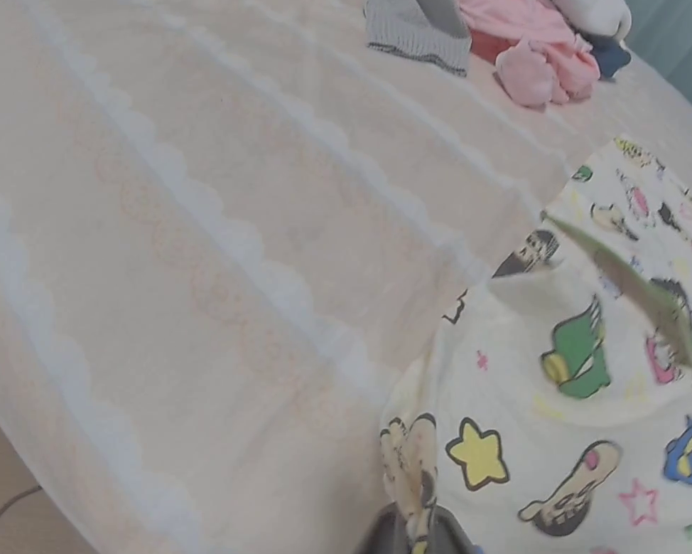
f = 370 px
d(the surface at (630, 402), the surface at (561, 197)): 14.0 cm
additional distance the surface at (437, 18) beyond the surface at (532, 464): 20.8 cm
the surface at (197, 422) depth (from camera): 11.0 cm
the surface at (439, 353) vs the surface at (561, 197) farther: The surface at (561, 197)
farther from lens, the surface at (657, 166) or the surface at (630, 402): The surface at (657, 166)
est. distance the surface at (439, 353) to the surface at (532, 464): 5.3 cm
